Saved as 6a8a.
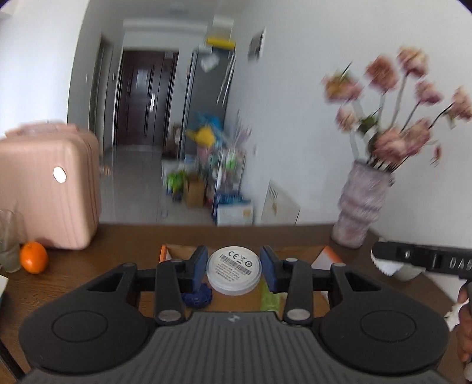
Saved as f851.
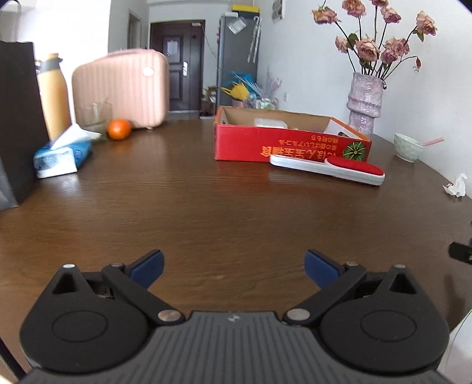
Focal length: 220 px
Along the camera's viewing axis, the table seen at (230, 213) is 0.28 m out.
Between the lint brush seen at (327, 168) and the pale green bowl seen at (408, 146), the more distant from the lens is the pale green bowl.
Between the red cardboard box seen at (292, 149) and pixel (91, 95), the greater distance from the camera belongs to pixel (91, 95).
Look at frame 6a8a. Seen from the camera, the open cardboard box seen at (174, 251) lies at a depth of 0.36 m.
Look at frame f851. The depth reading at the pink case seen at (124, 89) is 0.51 m.
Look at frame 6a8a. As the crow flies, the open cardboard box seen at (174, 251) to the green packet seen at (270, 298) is 0.18 m.
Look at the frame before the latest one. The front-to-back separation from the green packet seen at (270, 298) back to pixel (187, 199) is 1.90 m.
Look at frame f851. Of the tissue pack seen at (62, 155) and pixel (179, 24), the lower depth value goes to the tissue pack seen at (62, 155).
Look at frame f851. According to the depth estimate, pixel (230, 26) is 2.36 m from the camera.
